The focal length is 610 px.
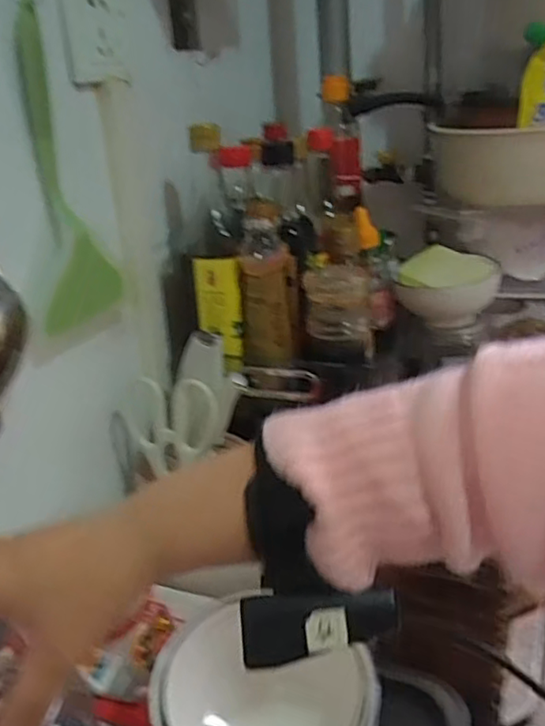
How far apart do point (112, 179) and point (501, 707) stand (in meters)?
0.52

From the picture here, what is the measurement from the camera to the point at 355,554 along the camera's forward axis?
0.27 m

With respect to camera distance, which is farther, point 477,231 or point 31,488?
point 477,231

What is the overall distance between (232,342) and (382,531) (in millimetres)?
361

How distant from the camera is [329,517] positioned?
0.26 meters

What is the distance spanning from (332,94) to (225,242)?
27.1 cm

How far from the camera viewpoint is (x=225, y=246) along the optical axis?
579 mm

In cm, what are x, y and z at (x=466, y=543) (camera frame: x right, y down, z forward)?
(7.8, 7.2, 26.0)

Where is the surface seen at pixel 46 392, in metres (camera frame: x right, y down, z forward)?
(-0.221, 0.027, 0.598)

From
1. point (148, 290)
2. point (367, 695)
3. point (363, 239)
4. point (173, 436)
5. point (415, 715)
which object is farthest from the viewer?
point (363, 239)

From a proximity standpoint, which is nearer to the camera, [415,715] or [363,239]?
[415,715]

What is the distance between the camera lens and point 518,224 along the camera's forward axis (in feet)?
2.31

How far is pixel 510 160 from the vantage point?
636mm

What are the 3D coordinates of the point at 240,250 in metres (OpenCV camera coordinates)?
(-0.030, -0.106, 0.565)

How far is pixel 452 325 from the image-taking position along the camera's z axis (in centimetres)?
69.1

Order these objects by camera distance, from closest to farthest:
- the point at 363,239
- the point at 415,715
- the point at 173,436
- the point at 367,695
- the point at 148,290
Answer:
the point at 367,695, the point at 415,715, the point at 173,436, the point at 148,290, the point at 363,239

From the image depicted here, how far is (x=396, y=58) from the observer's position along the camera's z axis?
0.97 metres

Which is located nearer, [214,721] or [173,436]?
[214,721]

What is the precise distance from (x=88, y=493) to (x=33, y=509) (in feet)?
0.18

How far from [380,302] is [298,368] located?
0.20 metres

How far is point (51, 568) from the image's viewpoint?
0.28 meters

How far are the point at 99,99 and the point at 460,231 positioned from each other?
47.2cm

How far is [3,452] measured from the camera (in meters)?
0.60
